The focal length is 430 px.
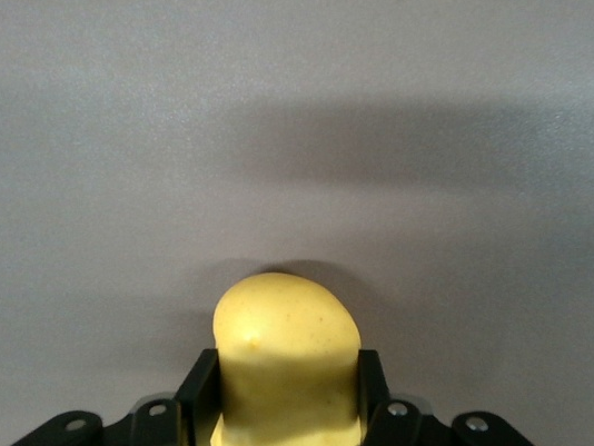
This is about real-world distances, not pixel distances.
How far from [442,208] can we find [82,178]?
0.432 ft

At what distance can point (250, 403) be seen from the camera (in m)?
0.136

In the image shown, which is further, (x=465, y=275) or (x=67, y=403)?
(x=67, y=403)

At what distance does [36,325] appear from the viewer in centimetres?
17.8

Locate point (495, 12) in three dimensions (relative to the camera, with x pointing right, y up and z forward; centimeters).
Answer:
(6.6, 7.0, 14.0)

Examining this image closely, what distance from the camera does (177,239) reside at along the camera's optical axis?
6.41 inches

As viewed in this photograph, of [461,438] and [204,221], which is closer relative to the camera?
[461,438]

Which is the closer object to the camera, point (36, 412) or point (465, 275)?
point (465, 275)

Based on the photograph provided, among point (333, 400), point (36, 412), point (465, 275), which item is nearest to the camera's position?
point (333, 400)

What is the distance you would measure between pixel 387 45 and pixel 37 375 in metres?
0.191

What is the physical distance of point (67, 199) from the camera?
6.44 inches

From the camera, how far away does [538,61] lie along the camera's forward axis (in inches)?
5.61

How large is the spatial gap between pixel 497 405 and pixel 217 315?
119 millimetres

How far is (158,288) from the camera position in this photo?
0.168m

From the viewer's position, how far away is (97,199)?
6.38 inches

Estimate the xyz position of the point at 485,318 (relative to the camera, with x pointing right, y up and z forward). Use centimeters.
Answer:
(7.3, -3.7, 16.2)

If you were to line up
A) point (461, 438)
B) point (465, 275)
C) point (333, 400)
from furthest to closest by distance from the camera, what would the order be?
point (465, 275)
point (333, 400)
point (461, 438)

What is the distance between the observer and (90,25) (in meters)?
0.152

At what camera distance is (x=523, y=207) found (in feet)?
0.500

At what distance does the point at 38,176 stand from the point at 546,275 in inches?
7.62

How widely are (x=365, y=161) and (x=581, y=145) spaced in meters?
0.076

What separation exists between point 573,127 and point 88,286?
18.9 cm

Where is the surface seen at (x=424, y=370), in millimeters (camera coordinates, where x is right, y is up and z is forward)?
(51, -59, 168)
